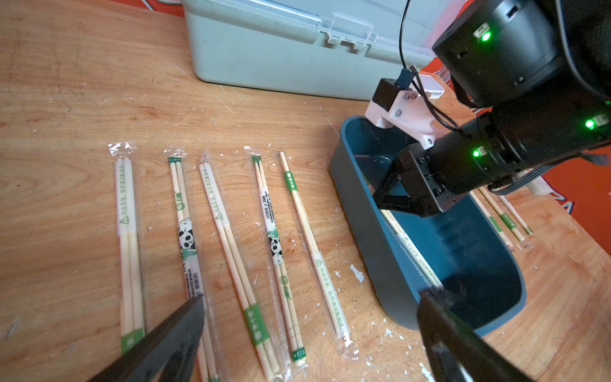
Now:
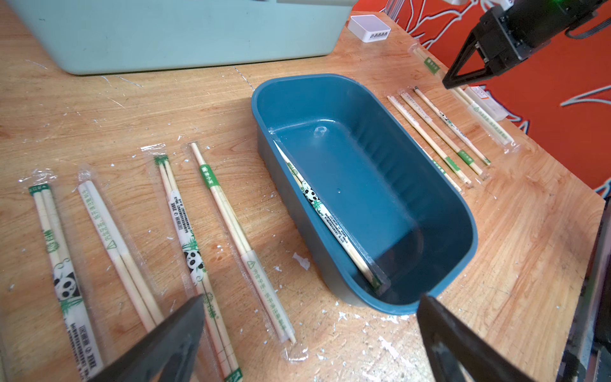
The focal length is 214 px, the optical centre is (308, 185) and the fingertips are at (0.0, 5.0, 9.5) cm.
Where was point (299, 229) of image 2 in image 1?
[359, 244]
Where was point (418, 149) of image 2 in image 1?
[473, 201]
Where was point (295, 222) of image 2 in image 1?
[354, 237]
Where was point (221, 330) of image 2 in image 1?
[292, 310]
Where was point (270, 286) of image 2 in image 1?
[332, 286]
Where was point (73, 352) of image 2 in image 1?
[187, 291]
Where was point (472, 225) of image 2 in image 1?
[521, 282]
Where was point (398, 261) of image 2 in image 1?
[447, 295]
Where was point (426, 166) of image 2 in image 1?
[478, 219]
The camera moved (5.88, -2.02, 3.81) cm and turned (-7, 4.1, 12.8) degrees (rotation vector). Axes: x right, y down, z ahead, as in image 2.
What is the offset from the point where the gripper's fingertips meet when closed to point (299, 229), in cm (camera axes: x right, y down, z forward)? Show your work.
Match in image 1: (359, 244)
Lens distortion: small
With the camera's turn undone = (359, 244) rotated by (7, -4.1, -12.8) degrees = (351, 206)
Shift in x = 351 - 299 = 52 px
Pixels from centre = 351 - 308 = 43 px
Depth = (focal length × move right - pixels from centre × move ahead) / shift = (214 × 5.88 - 43 × 3.81) / 52 = (1258.32 - 163.83) / 52 = 1094.49 / 52 = 21.0 cm
Right of the camera ≈ -0.8 cm
Down from the camera ≈ 4.1 cm
Offset = (right, down, depth) - fingertips = (-0.8, 4.1, 21.0) - (0.0, 5.0, 9.5) = (-0.8, -0.9, 11.5) cm
Would closing now pinch that exact spot? no
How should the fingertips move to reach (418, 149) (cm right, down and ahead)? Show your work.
Match in image 1: (473, 201)
Lens distortion: small
With the camera's turn undone = (473, 201) rotated by (7, -4.1, -12.8) degrees = (448, 141)
Shift in x = 448 - 418 = 30 px
Pixels from centre = 448 - 308 = 140 px
Depth = (focal length × move right - pixels from centre × move ahead) / shift = (214 × 5.88 - 140 × 3.81) / 30 = (1258.32 - 533.4) / 30 = 724.92 / 30 = 24.2 cm
Right of the camera ≈ 12.5 cm
Down from the camera ≈ -3.8 cm
Offset = (right, down, depth) - fingertips = (12.5, -3.8, 24.2) - (0.0, 5.0, 9.5) = (12.5, -8.8, 14.7) cm
Would closing now pinch that exact spot? no
